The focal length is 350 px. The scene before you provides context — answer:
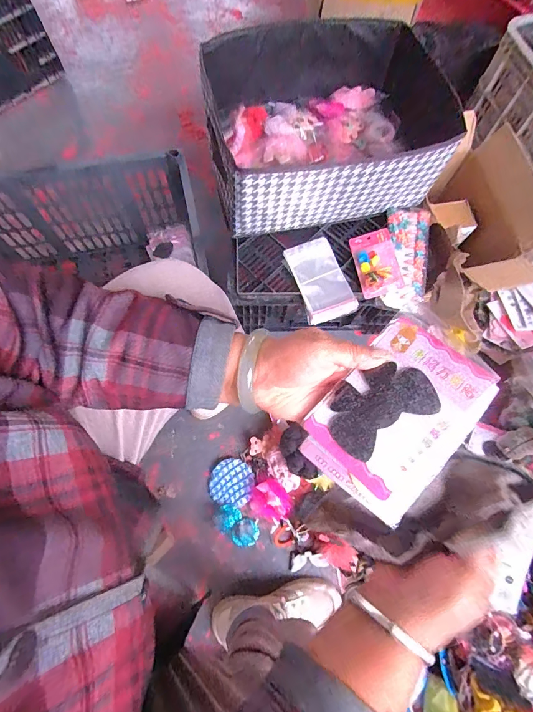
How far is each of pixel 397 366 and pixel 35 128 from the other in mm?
1340

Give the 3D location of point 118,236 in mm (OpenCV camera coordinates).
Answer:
(-362, -292, 851)

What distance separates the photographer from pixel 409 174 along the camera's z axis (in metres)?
0.618

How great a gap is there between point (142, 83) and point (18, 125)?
0.399 meters

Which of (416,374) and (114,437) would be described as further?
(114,437)

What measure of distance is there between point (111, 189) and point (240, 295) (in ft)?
1.161

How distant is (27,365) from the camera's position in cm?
25.2

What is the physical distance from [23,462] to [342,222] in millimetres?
710

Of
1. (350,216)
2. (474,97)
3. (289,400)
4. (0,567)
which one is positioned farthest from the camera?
(474,97)

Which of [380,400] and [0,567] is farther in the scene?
[380,400]

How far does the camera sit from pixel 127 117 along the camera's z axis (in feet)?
3.417

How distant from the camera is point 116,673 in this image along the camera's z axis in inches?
7.91

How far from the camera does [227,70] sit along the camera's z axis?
0.684m

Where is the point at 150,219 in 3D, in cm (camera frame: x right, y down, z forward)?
(-27.4, -32.5, 82.6)

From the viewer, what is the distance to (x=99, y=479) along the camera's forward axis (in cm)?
26.0

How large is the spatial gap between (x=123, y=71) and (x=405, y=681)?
1570mm

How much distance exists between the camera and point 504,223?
769mm

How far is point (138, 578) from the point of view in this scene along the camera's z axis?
245 millimetres

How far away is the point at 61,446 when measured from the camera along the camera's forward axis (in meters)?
0.241

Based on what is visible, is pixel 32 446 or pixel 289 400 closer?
pixel 32 446

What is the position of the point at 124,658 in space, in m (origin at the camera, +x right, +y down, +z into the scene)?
(-0.085, 0.181, 0.208)

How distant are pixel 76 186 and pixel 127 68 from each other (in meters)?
0.741

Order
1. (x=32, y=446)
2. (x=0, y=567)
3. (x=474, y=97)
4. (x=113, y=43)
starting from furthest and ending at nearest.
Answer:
(x=113, y=43), (x=474, y=97), (x=32, y=446), (x=0, y=567)
